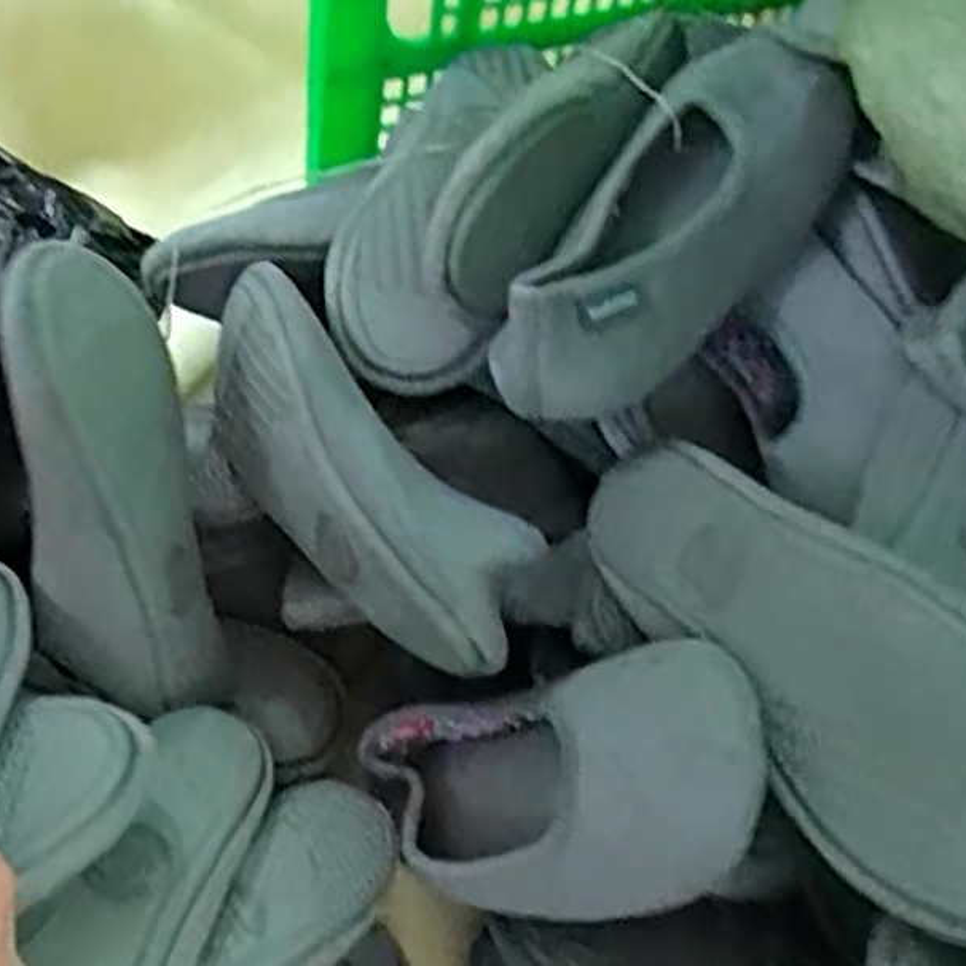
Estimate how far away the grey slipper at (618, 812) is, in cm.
44.6
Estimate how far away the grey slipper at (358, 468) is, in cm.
49.0
